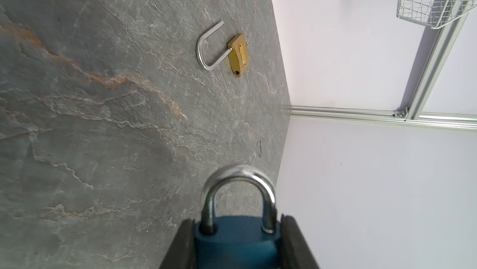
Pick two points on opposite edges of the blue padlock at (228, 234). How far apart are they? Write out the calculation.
Actual size ≈ 3.3 cm
Endpoints: (195, 234), (279, 234)
Apparent size = 279 - 195 = 84 px
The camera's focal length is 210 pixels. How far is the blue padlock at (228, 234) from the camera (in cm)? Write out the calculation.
Depth = focal length · actual size / apparent size = 210 · 3.3 / 84 = 8.2 cm
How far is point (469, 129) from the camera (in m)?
0.659
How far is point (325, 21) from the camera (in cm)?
57.6
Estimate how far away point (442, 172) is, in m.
0.624
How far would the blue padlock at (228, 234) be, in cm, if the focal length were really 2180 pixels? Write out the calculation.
Depth = focal length · actual size / apparent size = 2180 · 3.3 / 84 = 85.6 cm
